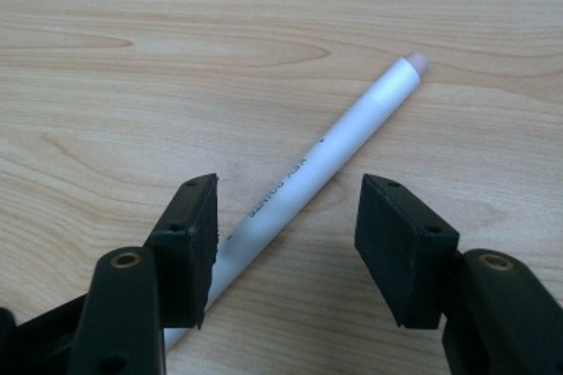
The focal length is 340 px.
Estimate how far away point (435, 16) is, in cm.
14.6
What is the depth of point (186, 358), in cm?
11.3
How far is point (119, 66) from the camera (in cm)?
16.7
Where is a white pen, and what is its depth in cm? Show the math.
Location: (338, 132)
Endpoints: (297, 165), (321, 187)
Apparent span = √((321 - 297)² + (187 - 165)²) = 33 px
True span ≈ 1.2 cm
Depth = focal length · true span / apparent span = 340 · 1.2 / 33 = 12.4 cm
